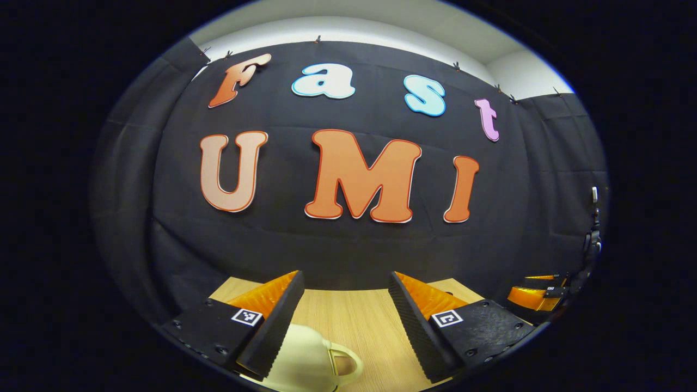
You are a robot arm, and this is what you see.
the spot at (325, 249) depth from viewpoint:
44 centimeters.
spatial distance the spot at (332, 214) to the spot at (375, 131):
24 centimeters.
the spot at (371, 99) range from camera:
35 centimeters.
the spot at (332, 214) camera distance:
41 centimeters.
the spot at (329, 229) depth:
42 centimeters.
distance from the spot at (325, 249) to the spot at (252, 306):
36 centimeters.
